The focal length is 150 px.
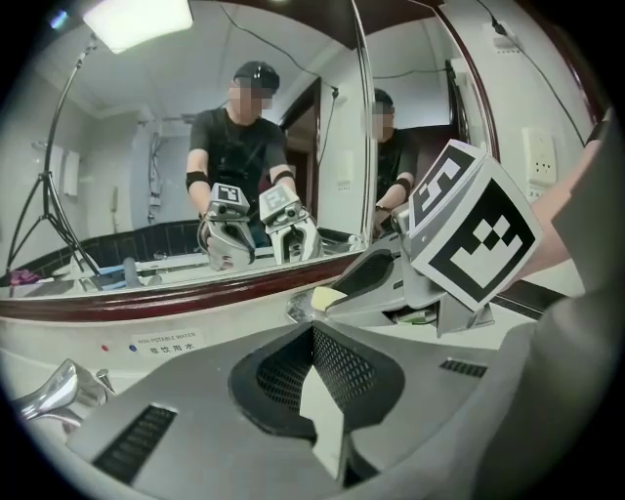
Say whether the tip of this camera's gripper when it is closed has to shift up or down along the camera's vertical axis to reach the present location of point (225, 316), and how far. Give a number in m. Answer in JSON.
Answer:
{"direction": "down", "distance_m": 0.037}

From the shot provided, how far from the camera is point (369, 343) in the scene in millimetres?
68

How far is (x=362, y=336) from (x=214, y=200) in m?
0.35

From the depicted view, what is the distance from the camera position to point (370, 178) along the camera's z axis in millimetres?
268

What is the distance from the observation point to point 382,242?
16.4cm

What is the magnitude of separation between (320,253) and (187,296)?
0.23 metres

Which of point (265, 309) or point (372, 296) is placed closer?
point (372, 296)

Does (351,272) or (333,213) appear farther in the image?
(333,213)

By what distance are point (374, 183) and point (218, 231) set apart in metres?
0.33

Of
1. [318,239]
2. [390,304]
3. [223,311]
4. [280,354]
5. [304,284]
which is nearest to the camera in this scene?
[280,354]

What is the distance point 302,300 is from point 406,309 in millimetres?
142

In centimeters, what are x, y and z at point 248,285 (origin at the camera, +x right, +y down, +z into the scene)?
(-7.8, 4.9, 17.9)

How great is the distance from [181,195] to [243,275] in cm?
225.0

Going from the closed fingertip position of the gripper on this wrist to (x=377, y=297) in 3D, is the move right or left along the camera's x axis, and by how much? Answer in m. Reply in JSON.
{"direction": "right", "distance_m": 0.048}

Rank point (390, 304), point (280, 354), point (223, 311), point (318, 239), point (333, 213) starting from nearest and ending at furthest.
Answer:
point (280, 354) → point (390, 304) → point (223, 311) → point (318, 239) → point (333, 213)

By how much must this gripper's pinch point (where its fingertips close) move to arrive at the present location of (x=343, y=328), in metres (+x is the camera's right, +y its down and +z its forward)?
(0.015, 0.002, -0.018)

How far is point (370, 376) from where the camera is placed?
0.05m

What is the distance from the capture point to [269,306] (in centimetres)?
19.7

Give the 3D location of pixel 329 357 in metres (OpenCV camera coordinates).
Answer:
(0.012, 0.067, 0.077)

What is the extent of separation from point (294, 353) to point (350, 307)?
0.07 meters

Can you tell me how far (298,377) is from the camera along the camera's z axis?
78mm

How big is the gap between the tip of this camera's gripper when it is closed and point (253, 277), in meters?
0.11

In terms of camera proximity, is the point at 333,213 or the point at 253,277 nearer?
the point at 253,277

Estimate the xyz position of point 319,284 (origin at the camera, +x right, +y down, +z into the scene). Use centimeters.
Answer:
(1.7, 6.0, 23.6)

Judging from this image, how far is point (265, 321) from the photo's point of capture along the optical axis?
20.0 centimetres

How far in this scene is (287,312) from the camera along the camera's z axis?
187 millimetres

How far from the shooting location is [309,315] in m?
0.19
